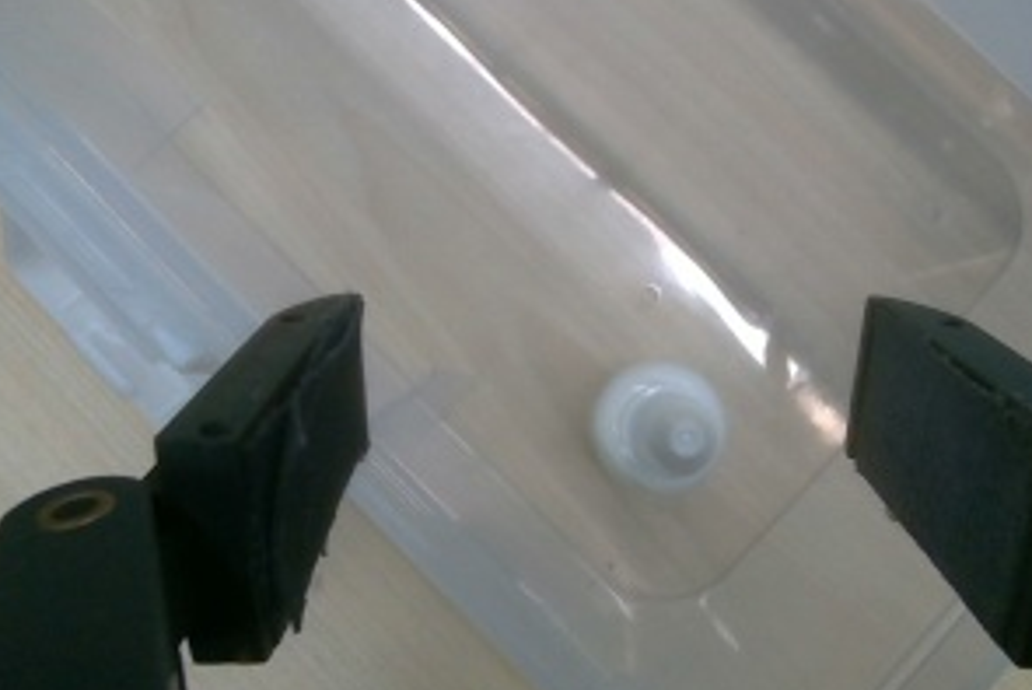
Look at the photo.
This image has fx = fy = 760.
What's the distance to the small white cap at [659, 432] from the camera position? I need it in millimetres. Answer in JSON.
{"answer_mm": 229}

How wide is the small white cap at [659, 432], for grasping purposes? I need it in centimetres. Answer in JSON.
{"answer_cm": 4.0}

